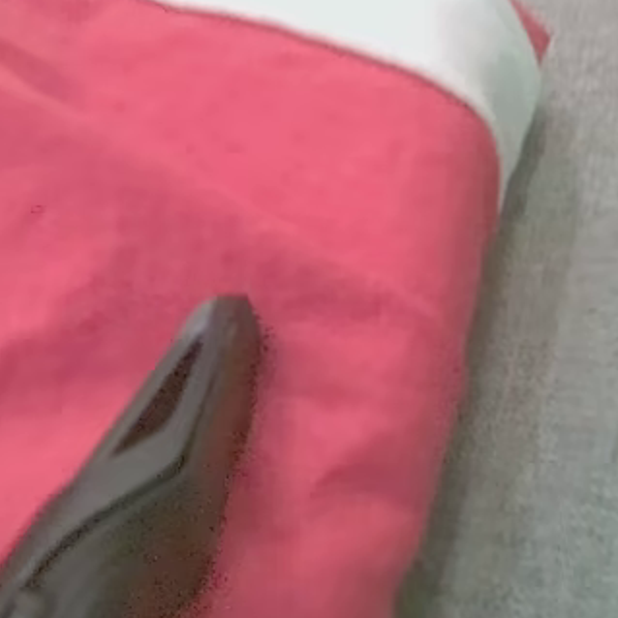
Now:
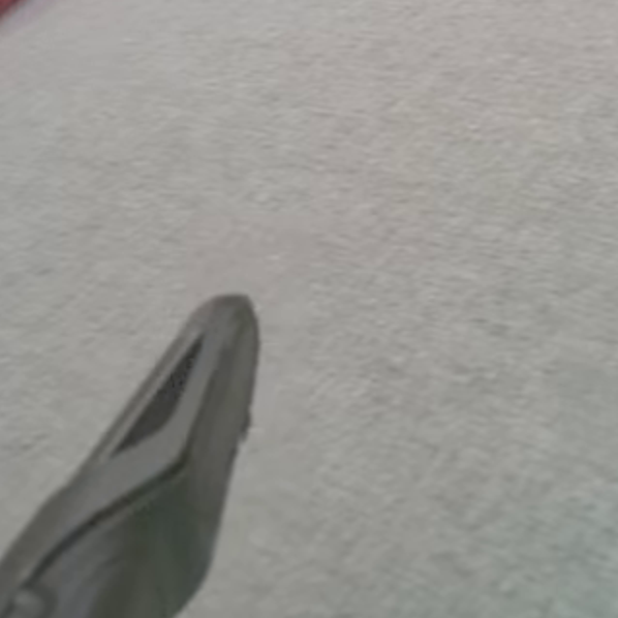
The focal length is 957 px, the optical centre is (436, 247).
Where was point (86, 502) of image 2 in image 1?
on the gripper
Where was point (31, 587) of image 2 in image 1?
on the gripper
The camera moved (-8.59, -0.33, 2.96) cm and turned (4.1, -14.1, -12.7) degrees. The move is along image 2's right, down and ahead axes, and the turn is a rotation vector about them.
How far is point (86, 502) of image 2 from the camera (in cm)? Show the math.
Match in image 1: it moves with the camera, so can't triangulate
Depth by eye: about 8.0 cm
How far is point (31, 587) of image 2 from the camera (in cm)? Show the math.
Match in image 1: it moves with the camera, so can't triangulate
Depth by eye: about 7.2 cm
